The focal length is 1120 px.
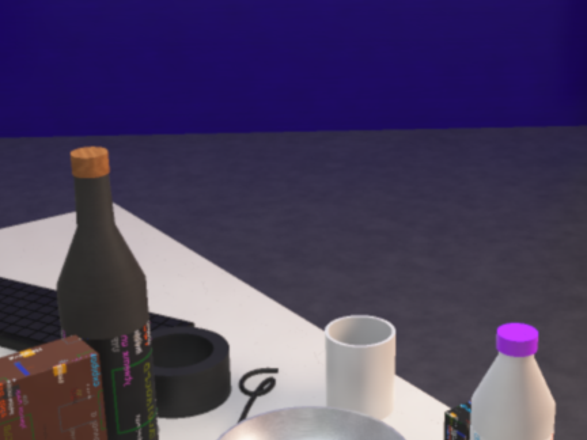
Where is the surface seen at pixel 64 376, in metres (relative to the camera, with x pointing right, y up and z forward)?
(-0.170, -0.117, 0.828)

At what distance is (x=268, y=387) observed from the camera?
3.743 feet

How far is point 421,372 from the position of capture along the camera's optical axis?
2460mm

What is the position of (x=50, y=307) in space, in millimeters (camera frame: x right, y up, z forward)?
(-283, -103, 1307)

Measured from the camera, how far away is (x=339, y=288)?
2.891 metres

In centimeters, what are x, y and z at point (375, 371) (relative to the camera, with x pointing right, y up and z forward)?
(7.9, -14.5, 106.5)

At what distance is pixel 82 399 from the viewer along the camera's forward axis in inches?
33.19

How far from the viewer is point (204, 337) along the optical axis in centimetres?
115.7

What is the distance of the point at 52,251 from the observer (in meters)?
1.513

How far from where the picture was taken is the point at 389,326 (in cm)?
109.5

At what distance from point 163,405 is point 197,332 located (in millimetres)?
103

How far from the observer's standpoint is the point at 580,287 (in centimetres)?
286.6

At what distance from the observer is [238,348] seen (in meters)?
1.237
